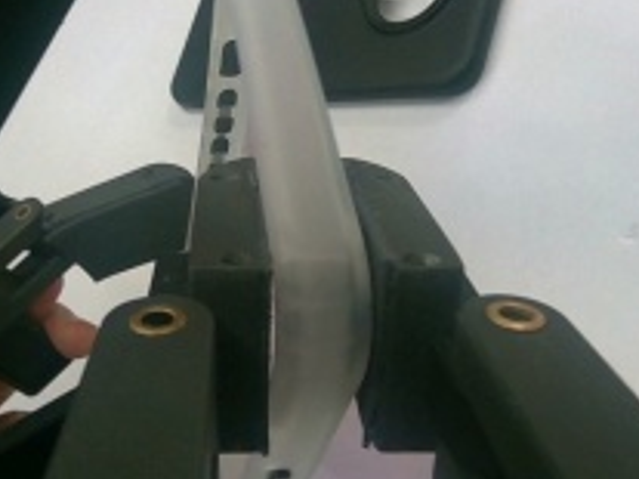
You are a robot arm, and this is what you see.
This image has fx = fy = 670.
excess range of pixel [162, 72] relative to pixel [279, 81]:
24.2 centimetres.
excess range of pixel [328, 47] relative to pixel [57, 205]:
12.0 centimetres.
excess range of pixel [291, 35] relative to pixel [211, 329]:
6.4 centimetres.
